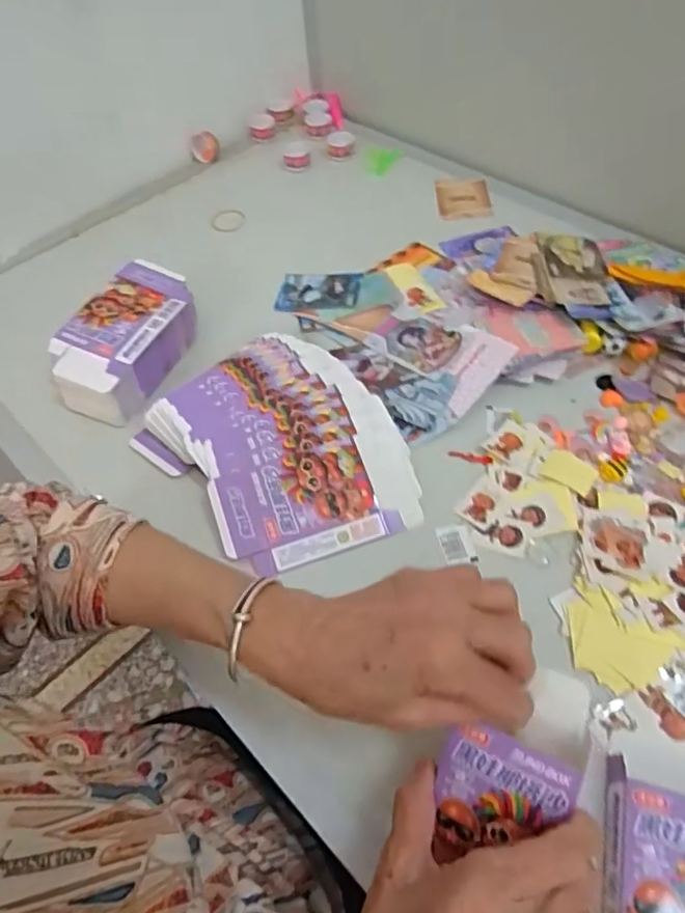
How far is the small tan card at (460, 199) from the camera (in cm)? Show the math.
Edges: (435, 199), (490, 199)
Actual size: about 6.7 cm
Apparent size = 490 - 435 = 55 px
Focal length: about 580 px
Distance from the camera = focal length * actual size / apparent size = 580 * 6.7 / 55 = 70.7 cm
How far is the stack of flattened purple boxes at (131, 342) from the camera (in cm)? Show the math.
Edges: (183, 277), (66, 407)
Actual size: about 16.4 cm
Apparent size = sqrt((183 - 66)^2 + (407 - 277)^2) = 175 px
Distance from the camera = focal length * actual size / apparent size = 580 * 16.4 / 175 = 54.4 cm
